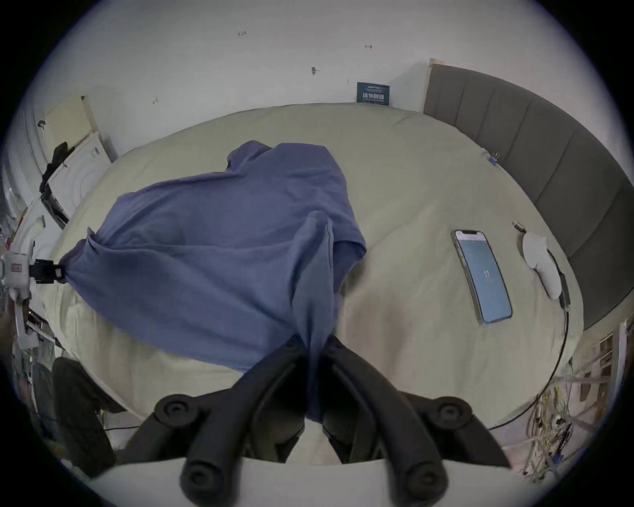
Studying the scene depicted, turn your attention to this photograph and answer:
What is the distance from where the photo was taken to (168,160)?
0.432m

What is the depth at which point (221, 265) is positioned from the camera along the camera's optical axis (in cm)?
19.3

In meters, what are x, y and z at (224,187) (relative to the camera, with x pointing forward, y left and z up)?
(0.267, 0.149, 0.107)

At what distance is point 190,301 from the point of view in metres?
0.173

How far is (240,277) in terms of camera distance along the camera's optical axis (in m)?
0.185

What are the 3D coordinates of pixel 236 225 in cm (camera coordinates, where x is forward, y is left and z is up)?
(23.1, 10.6, 3.8)

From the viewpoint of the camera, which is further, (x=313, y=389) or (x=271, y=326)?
(x=271, y=326)

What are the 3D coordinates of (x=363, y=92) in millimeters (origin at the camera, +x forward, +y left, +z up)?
(718, -241, 840)

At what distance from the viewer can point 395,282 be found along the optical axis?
0.193 m

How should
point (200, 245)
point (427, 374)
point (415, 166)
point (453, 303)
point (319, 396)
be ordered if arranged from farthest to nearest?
point (415, 166) > point (200, 245) > point (453, 303) > point (427, 374) > point (319, 396)

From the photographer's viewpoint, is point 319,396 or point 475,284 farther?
point 475,284

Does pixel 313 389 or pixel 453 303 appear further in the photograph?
pixel 453 303

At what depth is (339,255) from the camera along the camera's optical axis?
192mm

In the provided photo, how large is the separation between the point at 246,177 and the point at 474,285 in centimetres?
36.6

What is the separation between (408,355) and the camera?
14.9 cm

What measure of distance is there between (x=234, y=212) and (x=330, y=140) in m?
0.294

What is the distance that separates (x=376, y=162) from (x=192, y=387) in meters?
0.439

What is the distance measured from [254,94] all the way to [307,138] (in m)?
0.701

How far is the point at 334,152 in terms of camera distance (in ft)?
1.154

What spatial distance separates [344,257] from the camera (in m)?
0.193

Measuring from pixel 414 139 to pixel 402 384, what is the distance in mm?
534

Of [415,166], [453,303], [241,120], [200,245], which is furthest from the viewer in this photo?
[241,120]

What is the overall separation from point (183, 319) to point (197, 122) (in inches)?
46.83
